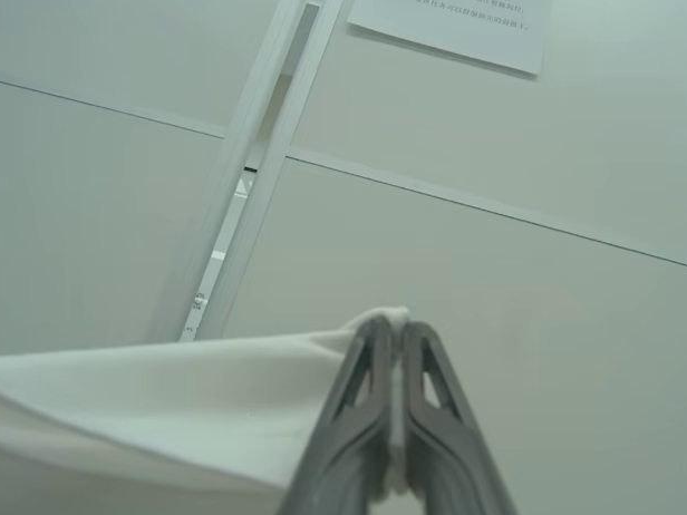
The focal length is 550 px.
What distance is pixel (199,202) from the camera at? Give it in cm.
about 78.9 centimeters
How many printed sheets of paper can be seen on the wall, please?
One
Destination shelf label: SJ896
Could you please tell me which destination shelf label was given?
SJ896
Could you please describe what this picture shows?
A gripper holds a piece of white, cloth-like material in front of pale wall panels, with a printed sheet of paper partly visible at the top.
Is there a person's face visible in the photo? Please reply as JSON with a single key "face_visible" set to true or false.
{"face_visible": false}
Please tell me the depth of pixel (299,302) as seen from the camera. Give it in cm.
about 74.3 centimeters
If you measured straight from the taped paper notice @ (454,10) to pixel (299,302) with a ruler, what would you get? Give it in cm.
about 57.8 centimeters
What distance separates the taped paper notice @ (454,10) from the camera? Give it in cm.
about 94.7 centimeters
